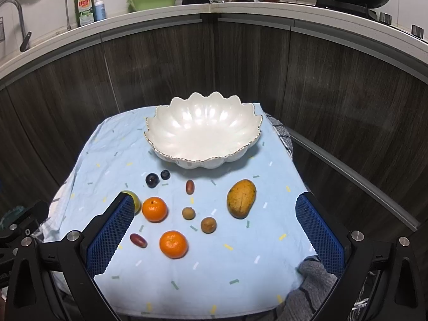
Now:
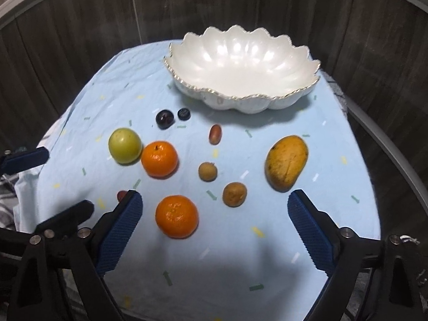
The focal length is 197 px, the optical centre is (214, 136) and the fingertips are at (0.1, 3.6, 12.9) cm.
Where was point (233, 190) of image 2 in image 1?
[207, 222]
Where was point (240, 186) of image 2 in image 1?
[211, 219]
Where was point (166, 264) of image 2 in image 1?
[172, 276]
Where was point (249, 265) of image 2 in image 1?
[227, 269]
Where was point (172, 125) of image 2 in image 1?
[158, 184]
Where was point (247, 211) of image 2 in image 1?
[219, 235]
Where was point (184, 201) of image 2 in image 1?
[177, 233]
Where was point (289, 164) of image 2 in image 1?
[242, 200]
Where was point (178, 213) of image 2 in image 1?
[174, 241]
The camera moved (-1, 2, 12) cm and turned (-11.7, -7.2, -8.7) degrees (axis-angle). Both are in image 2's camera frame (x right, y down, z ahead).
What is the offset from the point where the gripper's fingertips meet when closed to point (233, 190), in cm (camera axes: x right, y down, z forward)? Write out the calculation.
Match in image 1: (207, 222)
Lens distortion: too large to triangulate
Depth ~ 20.4 cm
Right of the camera ~ 2.0 cm
Down from the camera ~ 5.8 cm
Offset = (right, down, depth) - fingertips = (2.0, 5.8, 20.4) - (0.1, 3.6, 12.9) = (1.9, 2.2, 7.5) cm
Between the fingers? no
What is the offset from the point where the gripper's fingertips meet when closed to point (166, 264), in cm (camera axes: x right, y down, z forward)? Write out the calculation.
Match in image 1: (172, 276)
Lens distortion: too large to triangulate
Depth ~ 16.7 cm
Right of the camera ~ -5.0 cm
Down from the camera ~ 13.3 cm
Offset = (right, down, depth) - fingertips = (-5.0, 13.3, 16.7) - (0.1, 3.6, 12.9) = (-5.1, 9.7, 3.8) cm
Between the fingers? no
